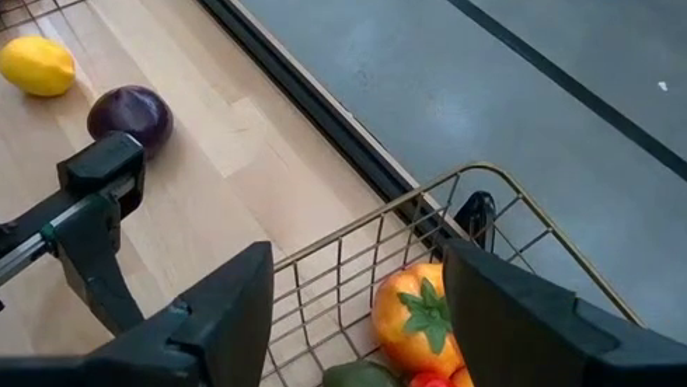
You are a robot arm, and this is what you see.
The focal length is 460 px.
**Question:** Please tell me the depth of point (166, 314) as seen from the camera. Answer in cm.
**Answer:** about 6.9 cm

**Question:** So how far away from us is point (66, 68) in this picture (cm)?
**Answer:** about 40.8 cm

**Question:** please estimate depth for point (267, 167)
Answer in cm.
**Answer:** about 41.2 cm

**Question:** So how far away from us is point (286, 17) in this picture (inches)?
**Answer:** about 65.0 in

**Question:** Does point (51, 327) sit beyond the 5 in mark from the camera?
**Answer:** yes

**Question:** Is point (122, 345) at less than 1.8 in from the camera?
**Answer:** no

